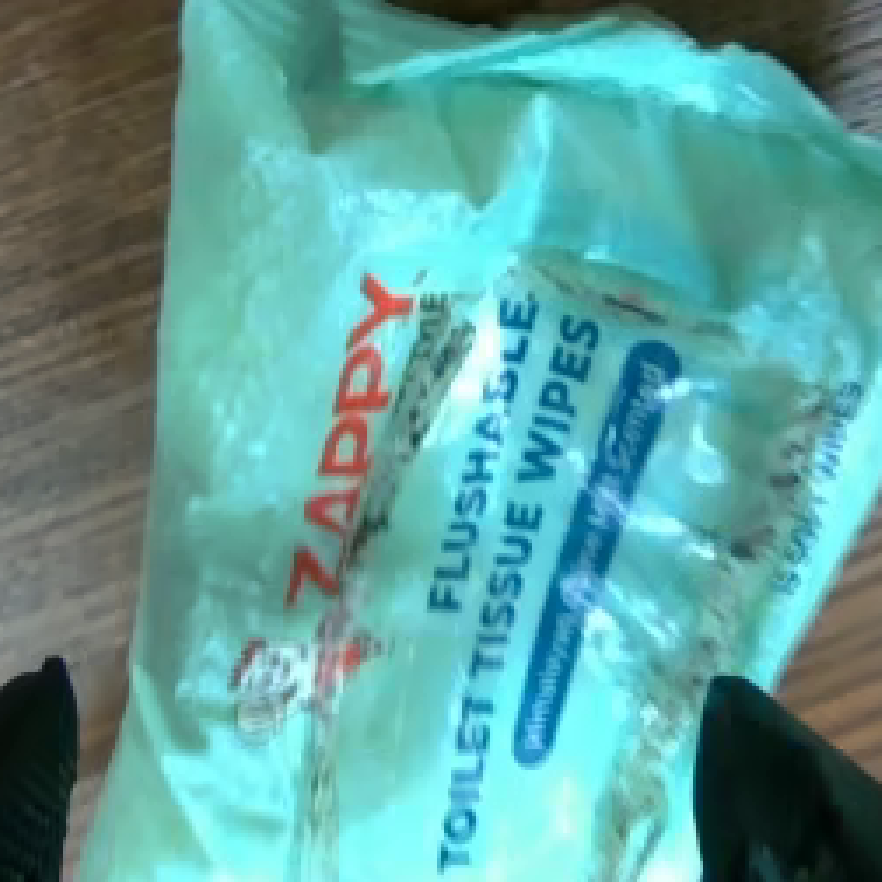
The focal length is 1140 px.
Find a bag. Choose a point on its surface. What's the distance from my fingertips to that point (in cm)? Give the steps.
Where the fingertips would meet: at (381, 729), depth: about 9.5 cm
Bag: at (572, 292), depth: about 9.3 cm
Ahead = object depth - fingertip depth = 9.3 - 9.5 = -0.2 cm
Right of the fingertips: about 1.6 cm
Down from the fingertips: about -3.7 cm
Total distance = sqrt(ahead^2 + right^2 + down^2) = sqrt((-0.2)^2 + 1.6^2 + (-3.7)^2) = 4.0 cm
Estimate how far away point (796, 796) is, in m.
0.072
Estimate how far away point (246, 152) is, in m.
0.093
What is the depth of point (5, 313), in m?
0.110
